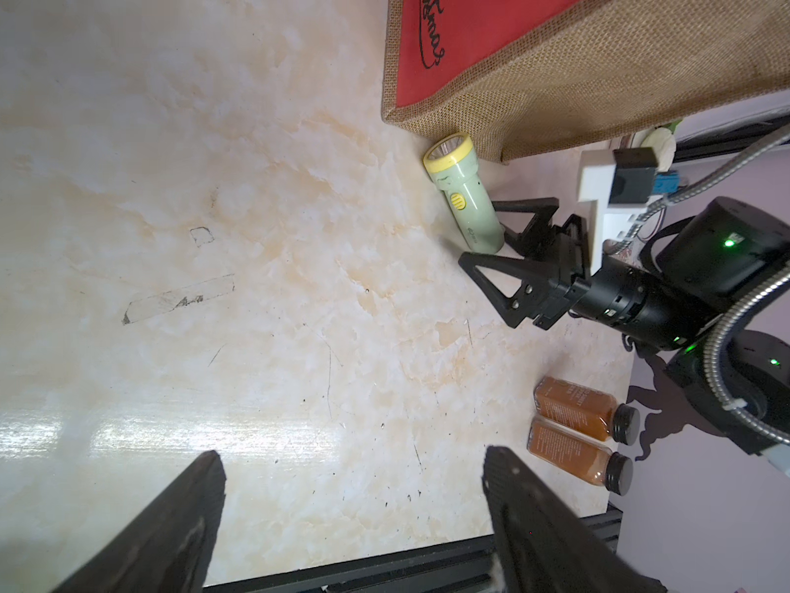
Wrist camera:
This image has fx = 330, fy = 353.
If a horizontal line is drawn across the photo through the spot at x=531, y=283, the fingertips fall below it.
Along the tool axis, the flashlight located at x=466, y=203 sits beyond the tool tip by 25.8 cm.
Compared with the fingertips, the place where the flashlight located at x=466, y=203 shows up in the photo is higher.
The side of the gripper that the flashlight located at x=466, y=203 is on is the right.
